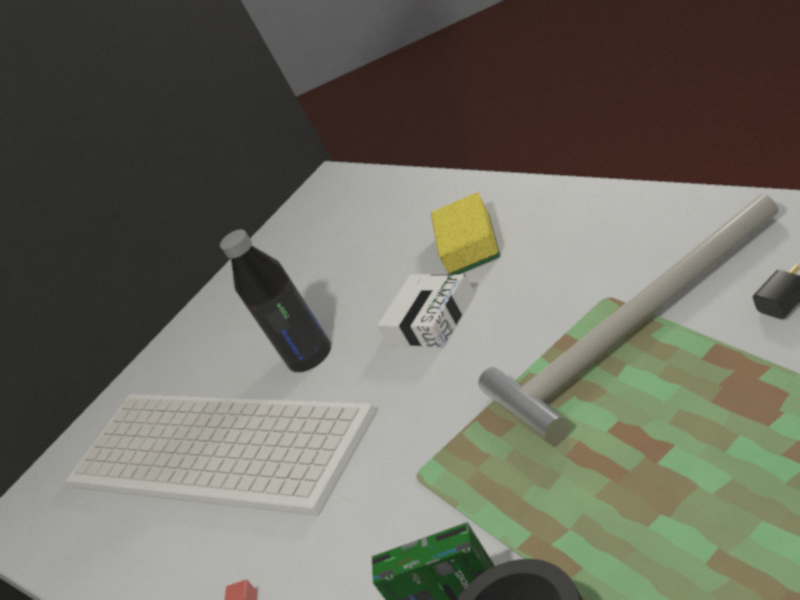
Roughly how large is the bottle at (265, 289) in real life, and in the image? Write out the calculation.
Actual size ≈ 17.6 cm
Opposite edges: (229, 234), (316, 365)
Size in the image = sqrt((316 - 229)^2 + (365 - 234)^2) = 157 px
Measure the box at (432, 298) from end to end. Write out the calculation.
Actual size ≈ 8.9 cm
Opposite edges: (405, 345), (447, 274)
Size in the image = sqrt((447 - 405)^2 + (345 - 274)^2) = 82 px
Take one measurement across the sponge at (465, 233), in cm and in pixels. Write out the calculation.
Actual size ≈ 6.4 cm
Opposite edges: (437, 246), (491, 223)
Size in the image = sqrt((491 - 437)^2 + (246 - 223)^2) = 59 px
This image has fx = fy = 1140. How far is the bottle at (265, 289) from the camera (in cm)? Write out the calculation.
Depth = focal length * actual size / size in the image = 1140 * 17.6 / 157 = 127.8 cm
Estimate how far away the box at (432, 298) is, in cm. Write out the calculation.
Depth = focal length * actual size / size in the image = 1140 * 8.9 / 82 = 123.7 cm
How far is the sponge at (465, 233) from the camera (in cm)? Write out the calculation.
Depth = focal length * actual size / size in the image = 1140 * 6.4 / 59 = 123.7 cm
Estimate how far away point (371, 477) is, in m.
1.073
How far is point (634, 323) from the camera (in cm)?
105.0
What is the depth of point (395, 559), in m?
0.886
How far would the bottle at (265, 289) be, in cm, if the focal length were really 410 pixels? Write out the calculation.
Depth = focal length * actual size / size in the image = 410 * 17.6 / 157 = 46.0 cm
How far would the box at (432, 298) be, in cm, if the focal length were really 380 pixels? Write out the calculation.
Depth = focal length * actual size / size in the image = 380 * 8.9 / 82 = 41.2 cm
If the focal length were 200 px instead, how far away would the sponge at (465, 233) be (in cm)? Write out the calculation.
Depth = focal length * actual size / size in the image = 200 * 6.4 / 59 = 21.7 cm
